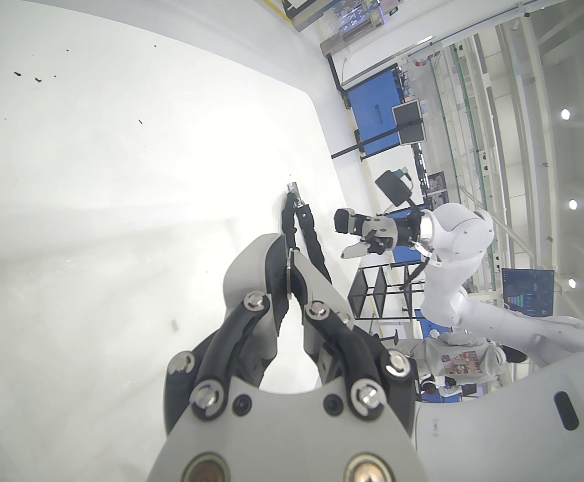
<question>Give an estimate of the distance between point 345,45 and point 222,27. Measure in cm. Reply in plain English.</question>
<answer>Measured in 3D, the distance from point 345,45 to point 222,27 is 291.4 cm.</answer>
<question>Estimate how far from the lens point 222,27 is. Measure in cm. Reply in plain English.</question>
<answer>Point 222,27 sits 167.8 cm from the camera.</answer>
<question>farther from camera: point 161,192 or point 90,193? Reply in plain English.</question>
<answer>Of the pair point 161,192 and point 90,193, the one farther out is point 161,192.</answer>
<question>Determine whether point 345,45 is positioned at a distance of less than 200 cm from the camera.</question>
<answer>Nope.</answer>
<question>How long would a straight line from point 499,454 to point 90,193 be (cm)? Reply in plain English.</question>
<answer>The distance separating point 499,454 and point 90,193 is roughly 70.0 cm.</answer>
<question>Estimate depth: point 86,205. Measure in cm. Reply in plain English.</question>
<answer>Point 86,205 sits 17.2 cm from the camera.</answer>
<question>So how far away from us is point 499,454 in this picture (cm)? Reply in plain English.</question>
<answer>Looking through the camera, point 499,454 is about 32.6 cm away.</answer>
